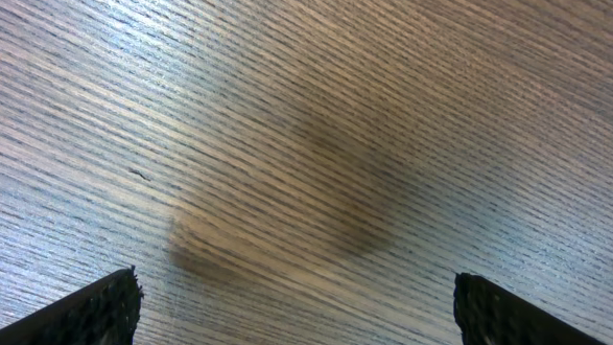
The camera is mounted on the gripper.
How far apart, point to point, are the spot at [581, 42] and the spot at [515, 0], in cm? Round it.
3
In three-dimensional space, how far apart are the spot at [517, 208] and the spot at [539, 46], in cm? Round it.
6
Could you estimate how far the spot at [471, 175] is from the camera, in cm? Round it.
12
At what distance from the camera does the spot at [505, 33] appear, in cm? Round it.
11
